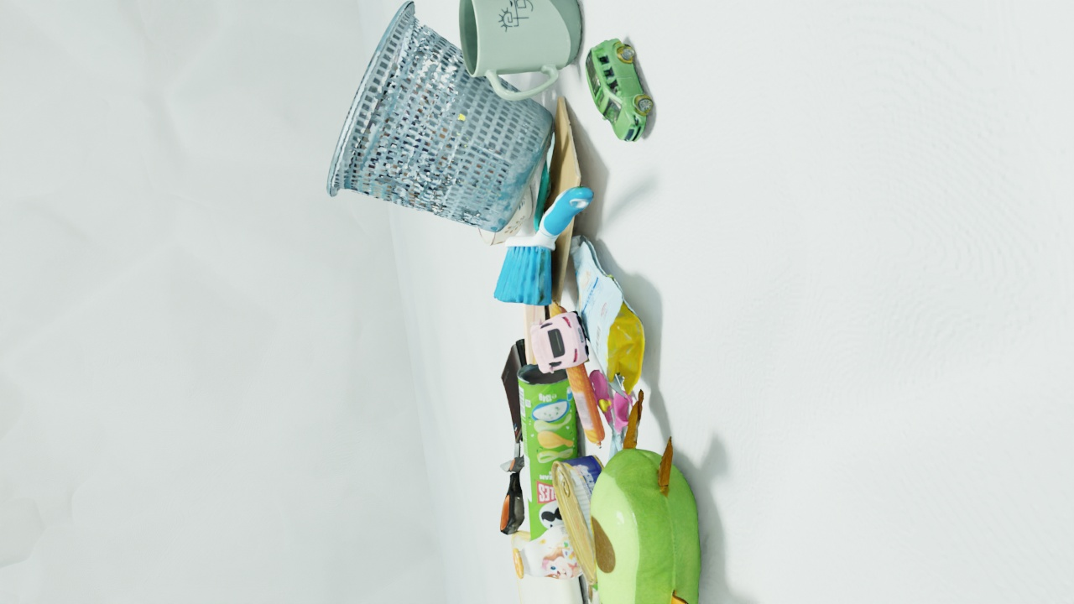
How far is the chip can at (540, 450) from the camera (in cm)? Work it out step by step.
Edge pixels: (531, 364), (544, 532)
Real size parallel to the image plane ≈ 20.9 cm
Size in the image = √((544 - 531)² + (532 - 364)²) = 169 px
Focal length ≈ 770 px
Distance from the camera = focal length · real size / size in the image = 770 · 20.9 / 169 = 95.2 cm
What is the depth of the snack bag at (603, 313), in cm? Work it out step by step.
Edge pixels: (581, 235), (631, 392)
Real size parallel to the image plane ≈ 16.2 cm
Size in the image = √((631 - 581)² + (392 - 235)²) = 165 px
Distance from the camera = focal length · real size / size in the image = 770 · 16.2 / 165 = 75.6 cm
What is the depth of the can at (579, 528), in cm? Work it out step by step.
Edge pixels: (594, 456), (588, 584)
Real size parallel to the image plane ≈ 14.5 cm
Size in the image = √((594 - 588)² + (584 - 456)²) = 128 px
Distance from the camera = focal length · real size / size in the image = 770 · 14.5 / 128 = 87.2 cm
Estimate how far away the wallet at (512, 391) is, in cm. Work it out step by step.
Edge pixels: (521, 339), (516, 442)
Real size parallel to the image plane ≈ 15.6 cm
Size in the image = √((521 - 516)² + (442 - 339)²) = 103 px
Distance from the camera = focal length · real size / size in the image = 770 · 15.6 / 103 = 116.6 cm
